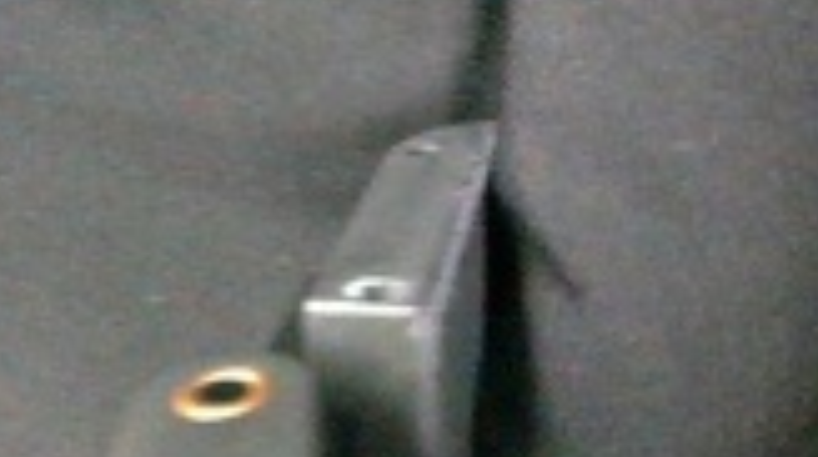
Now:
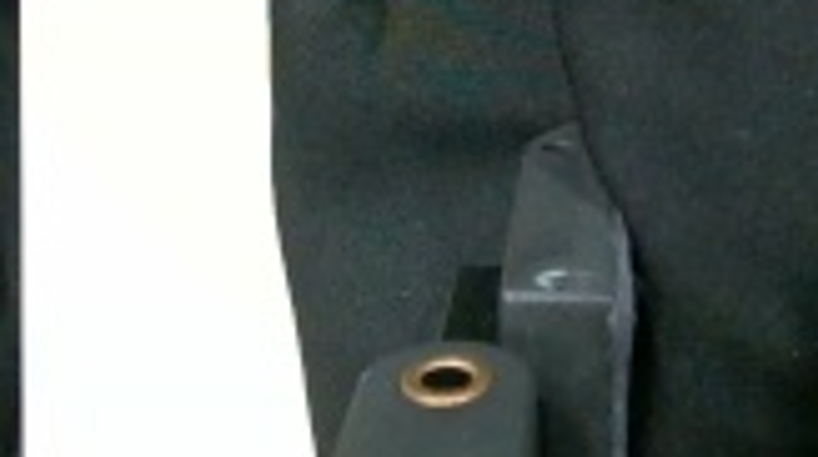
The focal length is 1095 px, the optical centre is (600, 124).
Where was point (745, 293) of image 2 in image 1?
moved
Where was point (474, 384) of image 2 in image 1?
on the gripper
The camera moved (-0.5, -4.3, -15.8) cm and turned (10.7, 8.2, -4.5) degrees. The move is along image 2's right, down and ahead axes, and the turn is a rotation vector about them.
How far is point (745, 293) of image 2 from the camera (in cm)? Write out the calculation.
Same point in image 1: it moved, so can't triangulate
Estimated depth ≈ 7.9 cm
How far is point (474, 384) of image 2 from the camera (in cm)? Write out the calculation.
Same point in image 1: it moves with the camera, so can't triangulate
Estimated depth ≈ 7.0 cm
